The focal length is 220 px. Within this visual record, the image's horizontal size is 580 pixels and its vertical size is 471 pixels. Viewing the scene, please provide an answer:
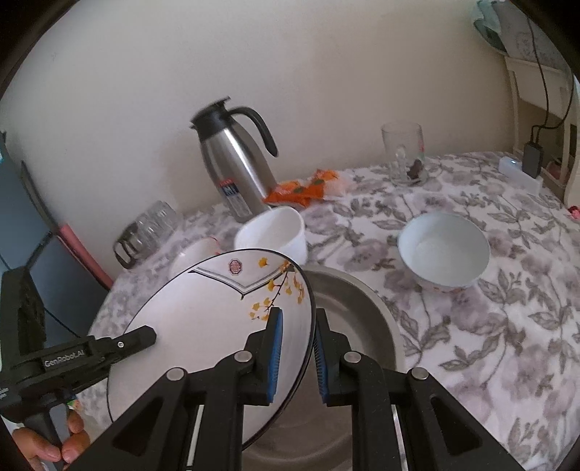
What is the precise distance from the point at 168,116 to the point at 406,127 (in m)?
0.621

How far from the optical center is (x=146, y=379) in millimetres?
142

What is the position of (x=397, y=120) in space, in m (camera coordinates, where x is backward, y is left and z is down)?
(-0.422, -0.250, -0.325)

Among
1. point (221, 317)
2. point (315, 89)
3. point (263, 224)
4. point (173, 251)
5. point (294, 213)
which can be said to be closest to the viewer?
point (221, 317)

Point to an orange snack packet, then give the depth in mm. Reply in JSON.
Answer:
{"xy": [305, 188], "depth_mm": 443}

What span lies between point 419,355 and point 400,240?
0.131 m

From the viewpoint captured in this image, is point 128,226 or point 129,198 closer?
point 128,226

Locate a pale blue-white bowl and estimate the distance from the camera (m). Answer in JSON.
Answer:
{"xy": [444, 250], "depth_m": 0.235}

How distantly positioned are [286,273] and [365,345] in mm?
109

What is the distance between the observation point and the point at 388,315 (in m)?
0.175

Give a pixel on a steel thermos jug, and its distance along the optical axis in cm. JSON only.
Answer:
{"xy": [236, 163], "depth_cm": 40.8}

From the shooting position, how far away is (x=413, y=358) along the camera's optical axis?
0.620ft

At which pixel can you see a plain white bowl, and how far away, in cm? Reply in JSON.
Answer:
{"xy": [272, 232], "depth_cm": 38.0}

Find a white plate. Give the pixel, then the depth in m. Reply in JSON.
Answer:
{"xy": [203, 326], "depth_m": 0.177}

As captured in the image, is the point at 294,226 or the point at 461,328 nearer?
the point at 461,328

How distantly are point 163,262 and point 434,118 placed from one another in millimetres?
804

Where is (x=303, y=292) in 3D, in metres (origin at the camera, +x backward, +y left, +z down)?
(-0.135, -0.006, 0.023)

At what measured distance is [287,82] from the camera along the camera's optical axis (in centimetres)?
40.6

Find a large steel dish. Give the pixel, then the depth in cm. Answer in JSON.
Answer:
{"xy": [359, 326], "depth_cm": 20.4}

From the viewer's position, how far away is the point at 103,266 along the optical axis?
1.155m

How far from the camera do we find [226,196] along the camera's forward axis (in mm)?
456

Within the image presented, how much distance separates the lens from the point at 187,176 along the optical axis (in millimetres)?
620

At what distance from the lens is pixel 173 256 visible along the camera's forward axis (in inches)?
21.11
